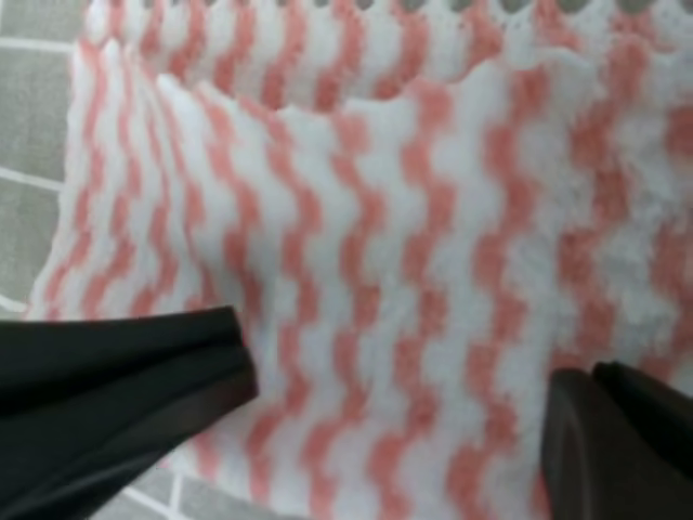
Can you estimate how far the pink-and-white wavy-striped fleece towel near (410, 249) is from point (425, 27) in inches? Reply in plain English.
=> About 1.8in, straight-line.
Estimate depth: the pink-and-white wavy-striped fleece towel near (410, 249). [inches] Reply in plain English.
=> About 5.5in.
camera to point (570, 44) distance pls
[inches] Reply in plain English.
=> 4.7in, roughly.
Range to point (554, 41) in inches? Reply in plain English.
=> Point (554, 41) sits about 4.8in away.
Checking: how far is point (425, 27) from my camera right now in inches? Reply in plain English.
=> The camera is 5.2in from point (425, 27).
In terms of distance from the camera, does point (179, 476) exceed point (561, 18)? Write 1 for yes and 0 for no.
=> 1
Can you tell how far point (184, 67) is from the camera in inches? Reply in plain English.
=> It's roughly 6.4in from the lens.
